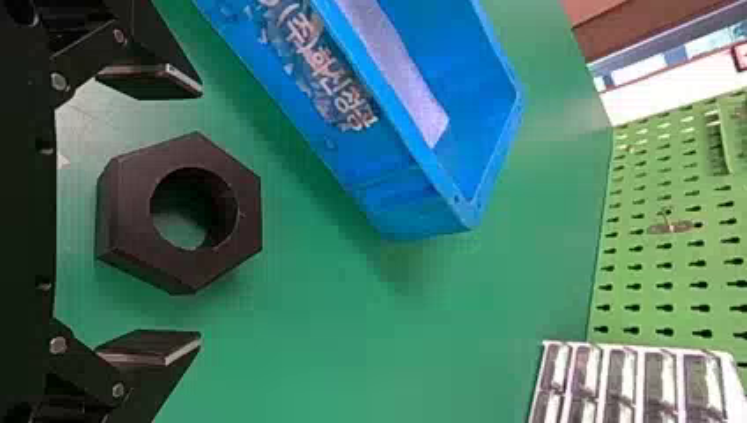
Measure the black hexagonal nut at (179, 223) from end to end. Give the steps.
Actual size ≈ 9.2 cm
Opposite edges: (179, 138), (179, 293)
Apparent size = 293 − 138 = 155 px
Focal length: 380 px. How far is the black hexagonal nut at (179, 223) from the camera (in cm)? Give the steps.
Depth = focal length × actual size / apparent size = 380 × 9.2 / 155 = 22.6 cm
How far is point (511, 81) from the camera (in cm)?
44.4
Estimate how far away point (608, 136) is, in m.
1.101
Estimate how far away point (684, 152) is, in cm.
91.8
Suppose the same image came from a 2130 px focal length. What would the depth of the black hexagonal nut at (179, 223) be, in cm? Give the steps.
Depth = focal length × actual size / apparent size = 2130 × 9.2 / 155 = 126.4 cm
